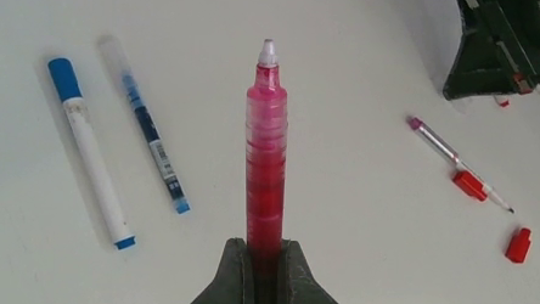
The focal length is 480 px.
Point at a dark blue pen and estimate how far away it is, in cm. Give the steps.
Location: (112, 50)
Edges: (106, 37), (183, 212)
Apparent span = √((183 − 106)² + (212 − 37)²) = 191 px
Physical span ≈ 14.7 cm
Depth = focal length × physical span ÷ apparent span = 480 × 14.7 ÷ 191 = 36.9 cm
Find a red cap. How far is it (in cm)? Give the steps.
Location: (517, 251)
Edges: (513, 262), (526, 229)
Apparent span = √((526 − 513)² + (262 − 229)²) = 35 px
Physical span ≈ 3.4 cm
Depth = focal length × physical span ÷ apparent span = 480 × 3.4 ÷ 35 = 46.6 cm
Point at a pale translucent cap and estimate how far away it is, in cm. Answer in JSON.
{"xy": [269, 60], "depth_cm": 9.9}
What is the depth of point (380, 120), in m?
0.426
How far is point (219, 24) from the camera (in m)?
0.393
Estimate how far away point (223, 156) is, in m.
0.376
